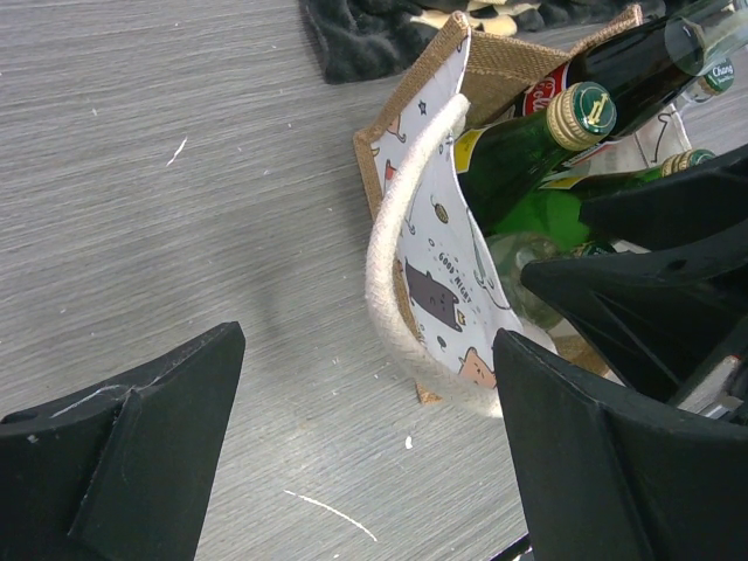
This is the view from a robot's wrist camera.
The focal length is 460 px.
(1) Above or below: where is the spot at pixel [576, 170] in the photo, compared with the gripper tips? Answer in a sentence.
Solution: In the photo, the spot at pixel [576, 170] is above the gripper tips.
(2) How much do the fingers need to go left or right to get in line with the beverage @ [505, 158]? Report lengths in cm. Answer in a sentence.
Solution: It's 7.1 cm right.
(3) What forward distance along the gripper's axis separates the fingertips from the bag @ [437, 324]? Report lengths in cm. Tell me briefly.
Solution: Roughly 9.8 cm ahead of the tips.
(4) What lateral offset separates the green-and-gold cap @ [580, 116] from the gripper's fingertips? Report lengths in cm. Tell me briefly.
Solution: 9.1 cm right, more or less.
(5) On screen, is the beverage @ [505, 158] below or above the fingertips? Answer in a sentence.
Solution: In the photo, the beverage @ [505, 158] is above the fingertips.
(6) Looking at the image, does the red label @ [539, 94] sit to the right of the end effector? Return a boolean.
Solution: True
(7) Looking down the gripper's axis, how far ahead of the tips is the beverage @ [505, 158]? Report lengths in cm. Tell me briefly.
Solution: Looks like 12.1 cm.
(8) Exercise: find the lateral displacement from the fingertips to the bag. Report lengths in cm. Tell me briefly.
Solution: For the bag: 4.6 cm right.
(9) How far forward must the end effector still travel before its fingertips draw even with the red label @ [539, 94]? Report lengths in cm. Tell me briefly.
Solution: Around 17.6 cm to go.
